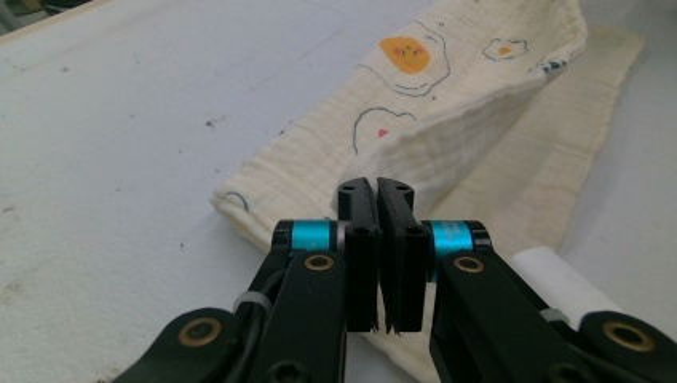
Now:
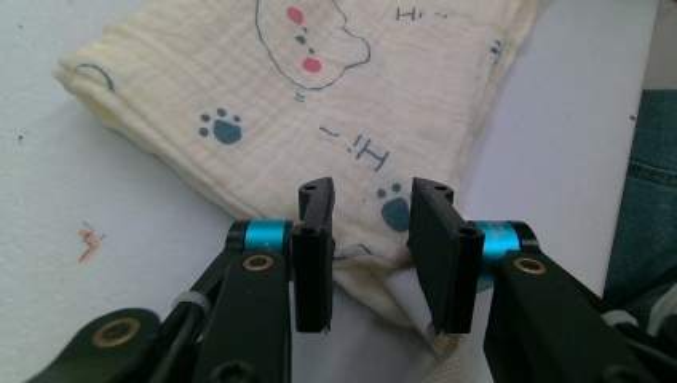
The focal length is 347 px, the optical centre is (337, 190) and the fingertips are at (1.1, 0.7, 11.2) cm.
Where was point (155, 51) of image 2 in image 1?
[277, 177]
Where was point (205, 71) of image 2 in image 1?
[314, 188]
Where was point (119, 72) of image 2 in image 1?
[252, 195]
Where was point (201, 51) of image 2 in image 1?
[312, 173]
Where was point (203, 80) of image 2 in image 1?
[313, 195]
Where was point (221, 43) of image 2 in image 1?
[326, 165]
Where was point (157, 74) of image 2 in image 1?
[278, 194]
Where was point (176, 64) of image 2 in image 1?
[292, 185]
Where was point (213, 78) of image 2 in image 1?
[320, 193]
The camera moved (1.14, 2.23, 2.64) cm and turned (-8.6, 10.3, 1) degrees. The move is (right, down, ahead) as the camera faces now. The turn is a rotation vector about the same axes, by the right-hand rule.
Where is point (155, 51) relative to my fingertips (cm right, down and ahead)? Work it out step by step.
Match in image 1: (277, 177)
Lens distortion: small
Without the rotation = (277, 177) rotated by (8.6, -10.3, -1) degrees = (207, 124)
Disparity in y = 124 - 51 = 73 px
Pixels from centre = 124 - 190 = -66 px
Depth = (focal length · move down - pixels from centre · move ahead) / disparity = (347 · 2.23 - (-66) · 2.64) / 73 = (773.81 - (-174.24)) / 73 = 948.05 / 73 = 13.0 cm
Right of the camera = (x - centre x) · depth / focal length = (155 - 337) · 13.0 / 347 = -6.8 cm
Down from the camera = (y - centre y) · depth / focal length = (51 - 190) · 13.0 / 347 = -5.2 cm
From the fingertips = (right, down, depth) - fingertips = (-6.8, -5.2, 13.0) - (1.1, 0.7, 11.2) = (-7.9, -5.9, 1.8) cm
Between the fingers? no
